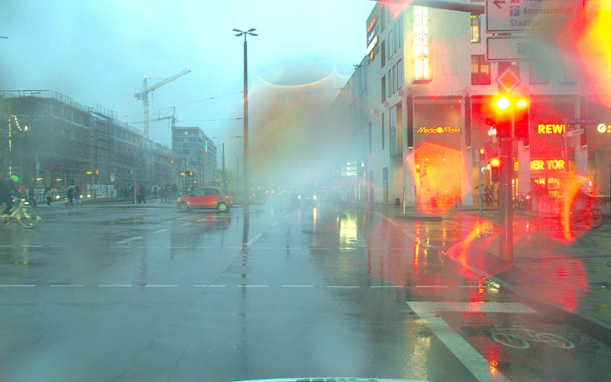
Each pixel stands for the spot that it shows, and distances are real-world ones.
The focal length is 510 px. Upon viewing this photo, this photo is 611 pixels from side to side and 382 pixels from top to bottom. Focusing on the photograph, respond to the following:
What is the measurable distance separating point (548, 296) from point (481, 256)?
431 cm

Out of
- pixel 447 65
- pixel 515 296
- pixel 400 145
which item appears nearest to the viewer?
pixel 515 296

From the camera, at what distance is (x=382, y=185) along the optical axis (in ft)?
180

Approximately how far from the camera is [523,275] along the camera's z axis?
8950 millimetres

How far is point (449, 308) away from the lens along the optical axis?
667cm

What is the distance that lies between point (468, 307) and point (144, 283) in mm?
4926

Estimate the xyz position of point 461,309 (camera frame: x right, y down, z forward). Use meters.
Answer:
(1.94, 1.49, 6.62)

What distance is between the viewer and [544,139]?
4858 centimetres

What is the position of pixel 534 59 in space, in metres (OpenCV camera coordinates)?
(4.58, -2.51, 10.51)

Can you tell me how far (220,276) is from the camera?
343 inches

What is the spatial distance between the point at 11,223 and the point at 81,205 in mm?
30795

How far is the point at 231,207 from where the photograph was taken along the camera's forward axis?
32.9 m

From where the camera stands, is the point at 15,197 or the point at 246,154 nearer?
the point at 15,197

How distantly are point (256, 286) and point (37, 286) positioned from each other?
10.7 ft

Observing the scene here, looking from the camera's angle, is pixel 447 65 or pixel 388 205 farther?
pixel 388 205

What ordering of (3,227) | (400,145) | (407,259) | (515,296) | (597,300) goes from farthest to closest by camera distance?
(400,145) > (407,259) > (3,227) > (515,296) > (597,300)

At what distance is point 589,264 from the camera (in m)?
9.87

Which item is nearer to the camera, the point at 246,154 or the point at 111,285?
the point at 111,285

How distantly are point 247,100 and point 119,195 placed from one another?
3962 centimetres

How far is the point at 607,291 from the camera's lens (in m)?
7.40

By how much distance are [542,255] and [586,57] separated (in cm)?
404

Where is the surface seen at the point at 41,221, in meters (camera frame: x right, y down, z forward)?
(-9.14, 1.08, 17.44)

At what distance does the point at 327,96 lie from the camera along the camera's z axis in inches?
2213
